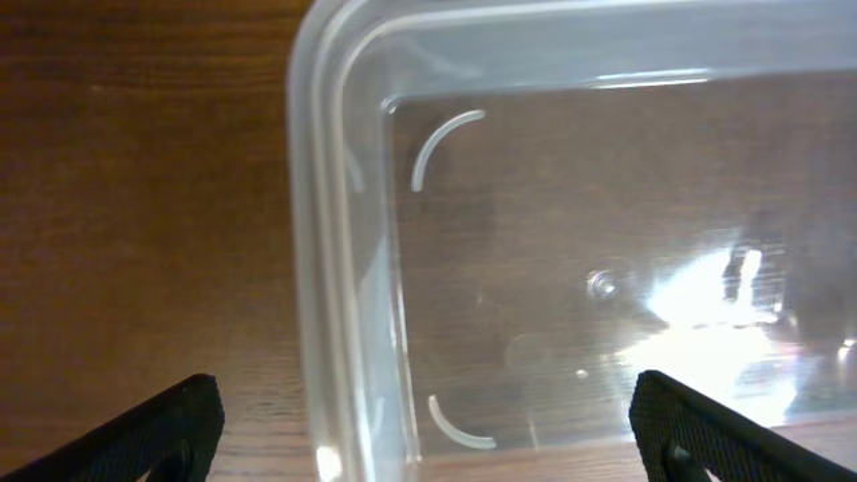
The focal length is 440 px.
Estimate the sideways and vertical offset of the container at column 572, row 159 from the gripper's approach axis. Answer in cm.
5.7 centimetres right, then 2.6 centimetres up
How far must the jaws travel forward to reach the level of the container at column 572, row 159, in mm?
about 98 millimetres
